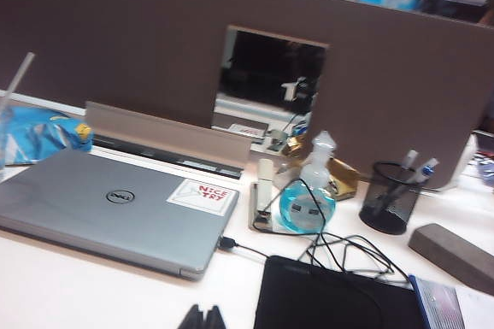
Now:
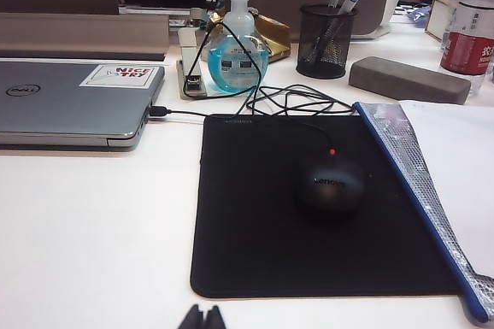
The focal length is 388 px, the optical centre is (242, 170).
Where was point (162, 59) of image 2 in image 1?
[239, 176]
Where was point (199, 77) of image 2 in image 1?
[269, 213]
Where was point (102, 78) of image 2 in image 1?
[186, 195]
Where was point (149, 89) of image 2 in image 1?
[224, 217]
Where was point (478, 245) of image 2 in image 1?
out of view
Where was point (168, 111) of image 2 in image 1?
[236, 244]
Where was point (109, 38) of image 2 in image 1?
[197, 147]
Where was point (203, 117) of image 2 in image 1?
[265, 258]
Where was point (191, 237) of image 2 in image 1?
out of view
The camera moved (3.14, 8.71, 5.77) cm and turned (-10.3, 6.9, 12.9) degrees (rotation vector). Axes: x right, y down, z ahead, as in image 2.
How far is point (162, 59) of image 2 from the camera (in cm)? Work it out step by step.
In image 1: (239, 176)
Lens distortion: small
Corrected for the turn = (239, 176) rotated by (10.3, -6.9, -12.9) degrees = (185, 112)
Shift in y = 112 − 59 = 53 px
Pixels from centre = 112 − 170 = -58 px
Depth = (focal length × move down − pixels from centre × move ahead) / shift = (388 × 8.71 − (-58) × 5.77) / 53 = (3379.48 − (-334.66)) / 53 = 3714.14 / 53 = 70.1 cm
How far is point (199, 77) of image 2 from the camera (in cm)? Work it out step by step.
In image 1: (269, 213)
Lens distortion: small
Corrected for the turn = (269, 213) rotated by (10.3, -6.9, -12.9) degrees = (224, 142)
Shift in y = 142 − 77 = 65 px
Pixels from centre = 142 − 170 = -28 px
Depth = (focal length × move down − pixels from centre × move ahead) / shift = (388 × 8.71 − (-28) × 5.77) / 65 = (3379.48 − (-161.56)) / 65 = 3541.04 / 65 = 54.5 cm
